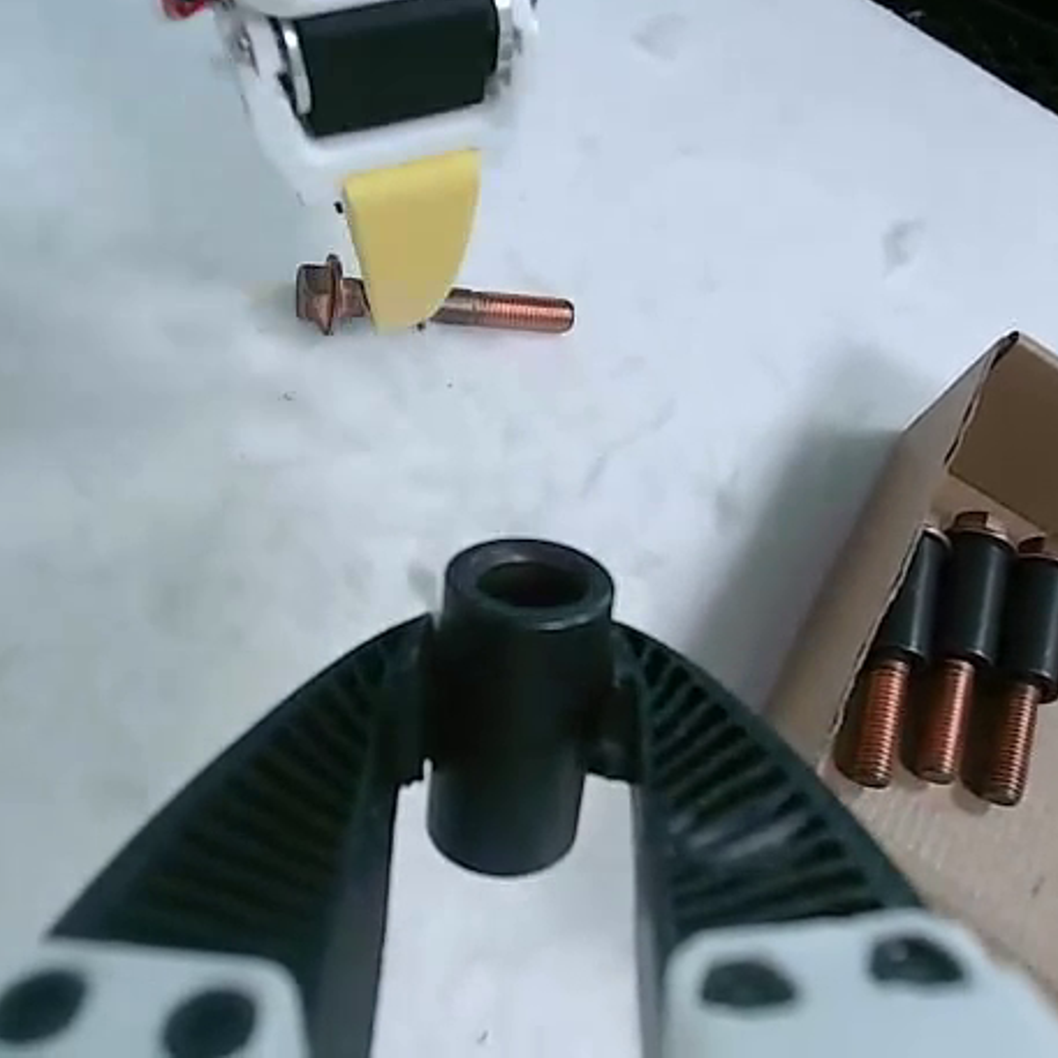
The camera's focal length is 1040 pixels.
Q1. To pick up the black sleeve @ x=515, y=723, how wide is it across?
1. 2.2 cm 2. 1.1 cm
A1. 1

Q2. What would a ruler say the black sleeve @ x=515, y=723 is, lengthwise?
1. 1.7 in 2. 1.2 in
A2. 1

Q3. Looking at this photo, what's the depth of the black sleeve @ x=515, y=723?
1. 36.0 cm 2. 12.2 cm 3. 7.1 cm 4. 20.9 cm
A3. 2

